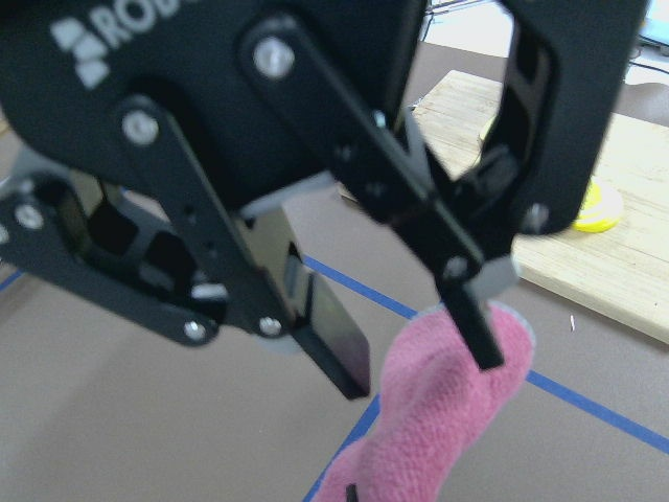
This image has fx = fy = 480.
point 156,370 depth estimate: 416 mm.
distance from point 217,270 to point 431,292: 339 mm.
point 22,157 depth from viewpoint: 99 mm.
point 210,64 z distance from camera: 79 mm.
